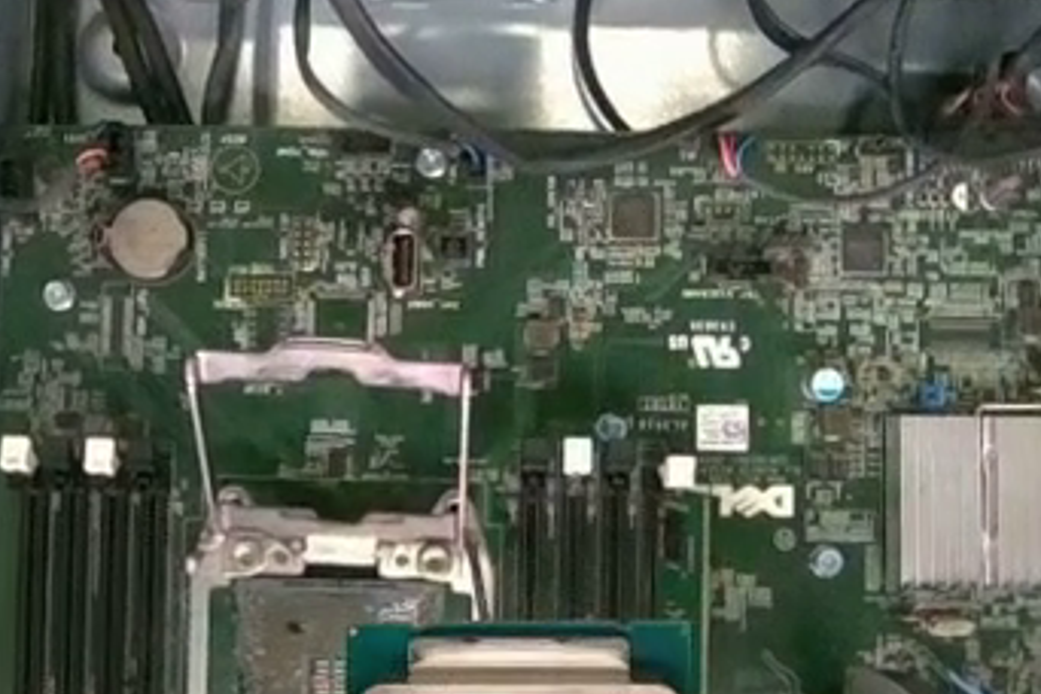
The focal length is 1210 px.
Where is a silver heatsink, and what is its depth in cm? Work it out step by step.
Location: (981, 500)
Endpoints: (986, 415), (986, 588)
Apparent span = 588 - 415 = 173 px
Physical span ≈ 4.2 cm
Distance from the camera = focal length * physical span / apparent span = 1210 * 4.2 / 173 = 29.4 cm
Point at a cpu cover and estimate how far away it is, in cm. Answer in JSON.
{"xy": [336, 369], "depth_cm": 30.4}
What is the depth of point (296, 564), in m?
0.30
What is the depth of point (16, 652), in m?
0.30
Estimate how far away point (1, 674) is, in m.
0.30
